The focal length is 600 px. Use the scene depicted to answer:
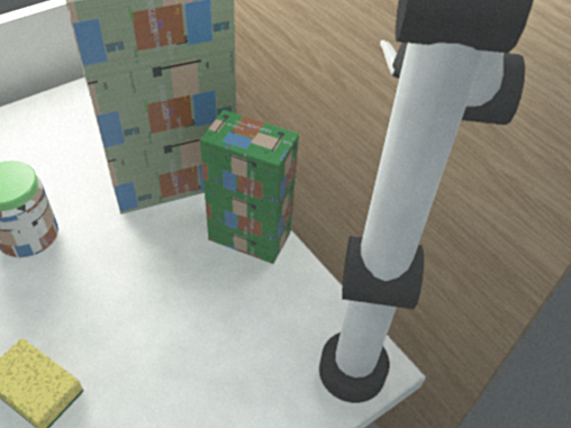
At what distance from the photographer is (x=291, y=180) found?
28.43 inches

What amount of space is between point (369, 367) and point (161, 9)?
1.436 ft

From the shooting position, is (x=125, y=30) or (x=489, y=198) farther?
(x=489, y=198)

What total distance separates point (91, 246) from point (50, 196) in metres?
0.118

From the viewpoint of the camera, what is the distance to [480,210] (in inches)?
30.82

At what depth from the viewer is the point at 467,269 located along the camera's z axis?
85.6cm

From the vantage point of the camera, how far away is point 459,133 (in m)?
0.756

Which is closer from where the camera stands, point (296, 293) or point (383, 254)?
point (383, 254)

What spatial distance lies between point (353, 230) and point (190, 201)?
0.345 m

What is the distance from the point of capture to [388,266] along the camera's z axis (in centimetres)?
49.4

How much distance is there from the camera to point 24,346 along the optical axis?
2.156ft

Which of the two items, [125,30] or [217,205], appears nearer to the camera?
[125,30]

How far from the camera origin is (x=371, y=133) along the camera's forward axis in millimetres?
906

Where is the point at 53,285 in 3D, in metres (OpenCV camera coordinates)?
(-0.293, 0.091, 0.744)

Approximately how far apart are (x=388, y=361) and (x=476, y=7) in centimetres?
43.9

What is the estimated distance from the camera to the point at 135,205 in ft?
2.700

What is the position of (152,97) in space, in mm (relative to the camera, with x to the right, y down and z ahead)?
(-158, -138, 705)

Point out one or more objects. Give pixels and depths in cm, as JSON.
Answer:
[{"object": "box", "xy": [248, 184], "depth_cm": 68.8}, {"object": "sponge", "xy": [33, 384], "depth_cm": 62.9}]
